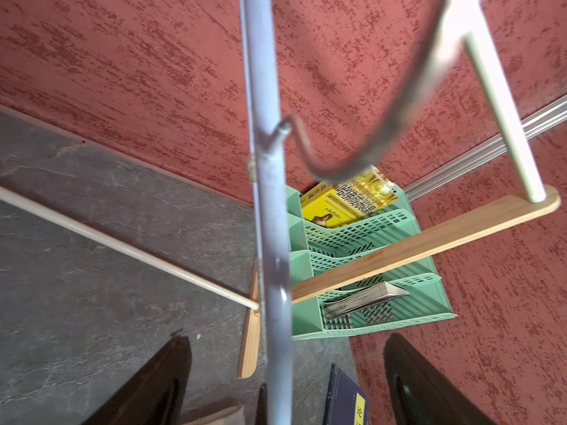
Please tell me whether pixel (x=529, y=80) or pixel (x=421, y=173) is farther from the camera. pixel (x=421, y=173)
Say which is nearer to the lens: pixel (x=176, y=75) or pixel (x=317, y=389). pixel (x=176, y=75)
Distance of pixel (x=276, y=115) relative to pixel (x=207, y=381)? about 0.413 m
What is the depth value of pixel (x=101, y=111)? about 0.387 m
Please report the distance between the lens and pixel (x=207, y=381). about 0.373 m
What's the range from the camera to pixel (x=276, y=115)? about 0.093 m
